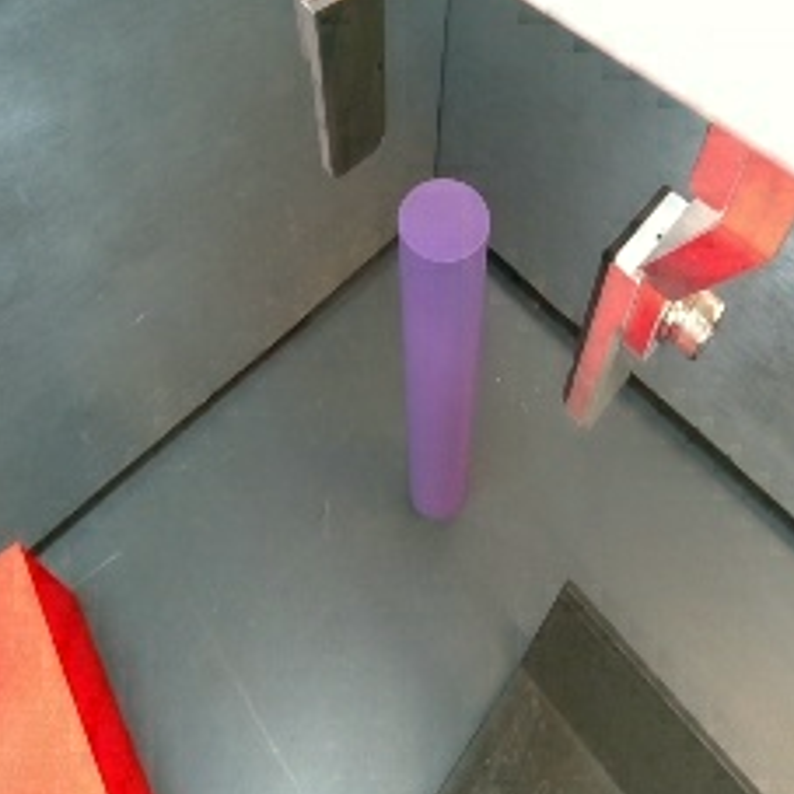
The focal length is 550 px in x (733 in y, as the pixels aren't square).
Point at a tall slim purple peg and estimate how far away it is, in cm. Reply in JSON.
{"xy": [445, 351], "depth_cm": 21.1}
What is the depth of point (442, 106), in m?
0.406
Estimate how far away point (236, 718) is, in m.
0.256
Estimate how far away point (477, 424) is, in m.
0.331
